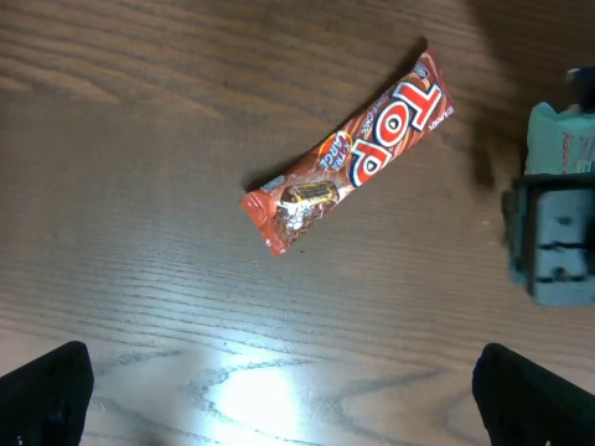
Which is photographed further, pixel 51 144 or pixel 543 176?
pixel 51 144

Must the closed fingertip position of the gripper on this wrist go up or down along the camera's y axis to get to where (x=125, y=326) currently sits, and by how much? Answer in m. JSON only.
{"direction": "down", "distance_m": 0.045}

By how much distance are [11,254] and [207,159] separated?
0.523 ft

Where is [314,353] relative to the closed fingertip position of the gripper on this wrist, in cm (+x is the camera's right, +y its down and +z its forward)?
(1.8, 7.2, 23.2)

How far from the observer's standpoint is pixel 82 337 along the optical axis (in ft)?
0.981

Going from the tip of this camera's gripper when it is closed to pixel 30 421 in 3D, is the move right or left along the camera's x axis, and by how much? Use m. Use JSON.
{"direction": "left", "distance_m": 0.045}

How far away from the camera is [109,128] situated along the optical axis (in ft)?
0.923

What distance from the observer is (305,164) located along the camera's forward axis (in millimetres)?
293

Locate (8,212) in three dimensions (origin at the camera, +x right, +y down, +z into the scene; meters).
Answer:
(-0.209, -0.008, 0.279)

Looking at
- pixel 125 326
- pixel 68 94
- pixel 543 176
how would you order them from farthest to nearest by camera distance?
pixel 125 326, pixel 68 94, pixel 543 176

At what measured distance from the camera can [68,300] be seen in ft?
0.964

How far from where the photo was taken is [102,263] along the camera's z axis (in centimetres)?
29.4

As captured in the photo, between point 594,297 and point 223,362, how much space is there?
0.816ft

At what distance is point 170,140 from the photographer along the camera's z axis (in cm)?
28.8

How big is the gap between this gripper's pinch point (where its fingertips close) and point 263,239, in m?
0.215

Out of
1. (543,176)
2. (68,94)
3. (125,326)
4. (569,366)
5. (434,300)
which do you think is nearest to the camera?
(543,176)

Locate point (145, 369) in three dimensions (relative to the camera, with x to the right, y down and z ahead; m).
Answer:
(-0.119, 0.115, 0.309)

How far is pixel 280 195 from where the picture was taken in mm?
282

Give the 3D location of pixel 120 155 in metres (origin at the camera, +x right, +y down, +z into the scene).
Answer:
(-0.128, -0.049, 0.285)

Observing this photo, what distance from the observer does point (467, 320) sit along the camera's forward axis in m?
0.342

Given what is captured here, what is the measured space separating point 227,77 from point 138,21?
7.1 centimetres

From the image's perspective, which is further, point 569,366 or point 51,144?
point 569,366

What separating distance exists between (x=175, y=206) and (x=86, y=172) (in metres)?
0.067

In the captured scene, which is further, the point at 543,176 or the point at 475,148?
the point at 475,148

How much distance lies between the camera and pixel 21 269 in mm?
286

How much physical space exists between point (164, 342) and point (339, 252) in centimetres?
15.3

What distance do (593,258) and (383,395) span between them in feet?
0.651
